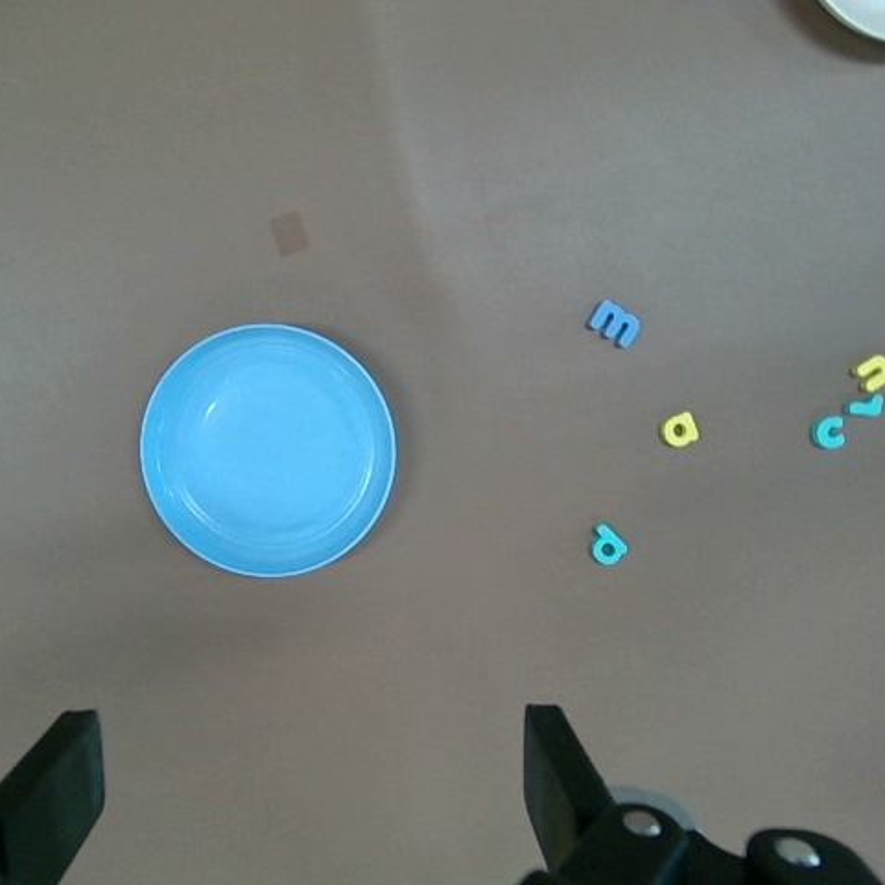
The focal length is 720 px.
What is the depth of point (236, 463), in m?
0.575
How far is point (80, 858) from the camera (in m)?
0.632
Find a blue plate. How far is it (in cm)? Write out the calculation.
Position in the image: (268, 447)
Opposite edges: (141, 450), (395, 450)
Span in the image = 395 − 141 = 254 px
Actual span ≈ 19.8 cm
Distance from the camera = focal length × actual span ÷ span in the image = 720 × 19.8 ÷ 254 = 56.1 cm
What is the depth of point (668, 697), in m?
0.605
